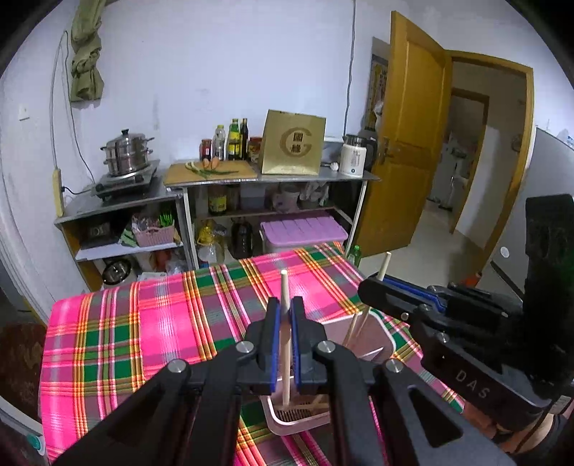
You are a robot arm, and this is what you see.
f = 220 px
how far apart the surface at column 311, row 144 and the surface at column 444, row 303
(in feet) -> They're about 3.3 feet apart.
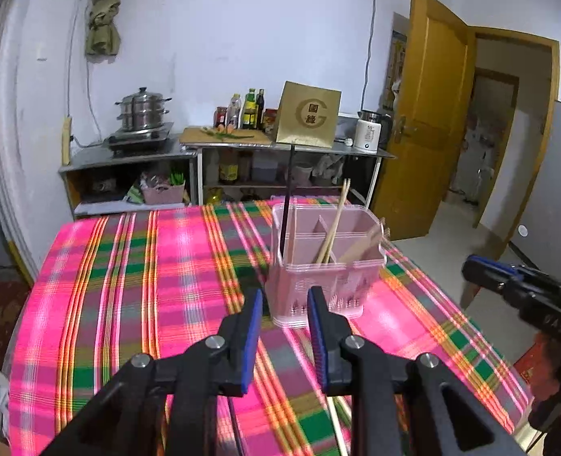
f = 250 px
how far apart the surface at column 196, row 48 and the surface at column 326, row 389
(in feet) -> They're about 5.3 feet apart.
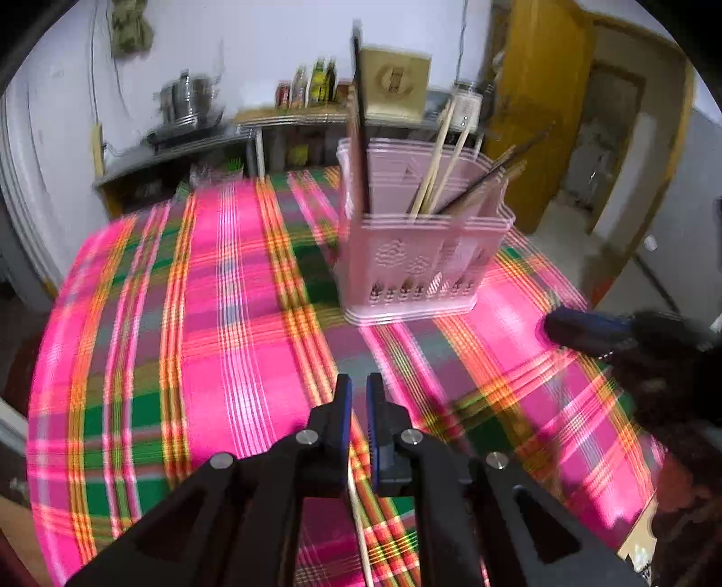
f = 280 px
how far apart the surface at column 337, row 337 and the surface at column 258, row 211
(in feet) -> They're about 0.9 feet apart.
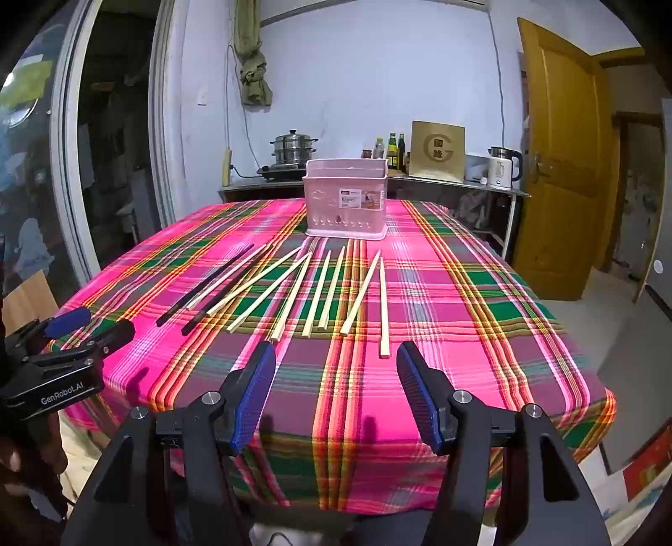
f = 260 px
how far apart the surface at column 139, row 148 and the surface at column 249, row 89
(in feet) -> They're about 4.9 feet apart.
